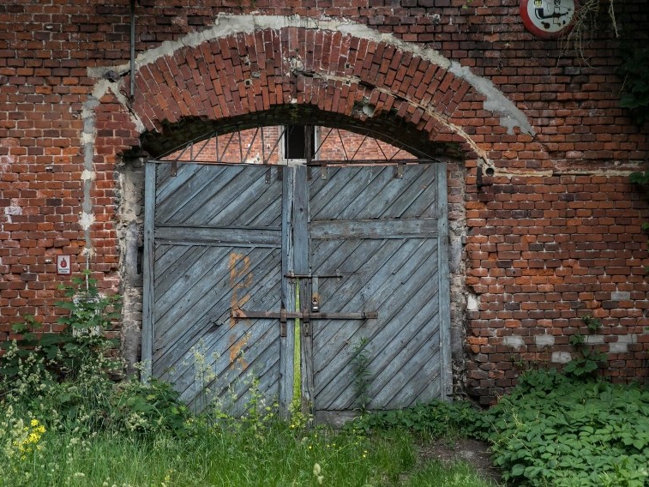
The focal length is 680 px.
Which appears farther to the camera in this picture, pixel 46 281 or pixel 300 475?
pixel 46 281

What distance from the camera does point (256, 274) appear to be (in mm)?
6038

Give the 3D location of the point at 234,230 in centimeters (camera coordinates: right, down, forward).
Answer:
(-80, -12, 604)

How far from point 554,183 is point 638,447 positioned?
8.07 ft

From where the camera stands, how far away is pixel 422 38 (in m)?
6.02

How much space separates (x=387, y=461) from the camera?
16.0 feet

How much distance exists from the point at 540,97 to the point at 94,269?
4.19 meters

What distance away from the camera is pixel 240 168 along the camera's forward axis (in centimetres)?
612

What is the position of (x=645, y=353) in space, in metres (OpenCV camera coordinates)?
(2.83, 0.97, 5.98)

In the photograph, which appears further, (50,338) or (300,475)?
(50,338)

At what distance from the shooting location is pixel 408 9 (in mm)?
6034

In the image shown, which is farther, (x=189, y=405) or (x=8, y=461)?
(x=189, y=405)

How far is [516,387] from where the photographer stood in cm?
581

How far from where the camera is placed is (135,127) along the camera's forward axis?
583 cm

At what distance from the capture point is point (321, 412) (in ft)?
19.6

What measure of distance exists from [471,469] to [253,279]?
2424 mm

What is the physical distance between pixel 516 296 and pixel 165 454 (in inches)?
129

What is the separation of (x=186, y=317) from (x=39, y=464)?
202 centimetres

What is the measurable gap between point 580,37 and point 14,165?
16.5ft

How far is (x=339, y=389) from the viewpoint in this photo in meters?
6.01

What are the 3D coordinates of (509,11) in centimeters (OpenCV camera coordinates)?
(165, -207, 606)
